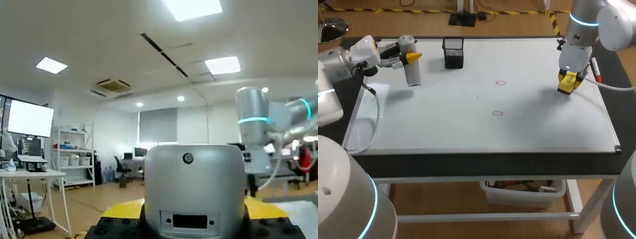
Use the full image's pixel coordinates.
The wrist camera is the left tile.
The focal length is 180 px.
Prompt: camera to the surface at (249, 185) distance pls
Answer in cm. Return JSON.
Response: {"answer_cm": 54.2}

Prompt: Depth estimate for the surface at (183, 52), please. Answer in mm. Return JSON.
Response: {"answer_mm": 2982}

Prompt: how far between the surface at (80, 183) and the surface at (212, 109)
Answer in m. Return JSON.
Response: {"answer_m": 4.337}

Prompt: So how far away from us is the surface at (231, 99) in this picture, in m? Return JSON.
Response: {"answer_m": 4.944}

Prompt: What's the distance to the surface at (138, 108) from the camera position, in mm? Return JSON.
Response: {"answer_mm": 6048}

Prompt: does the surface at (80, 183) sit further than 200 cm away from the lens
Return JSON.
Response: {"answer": true}

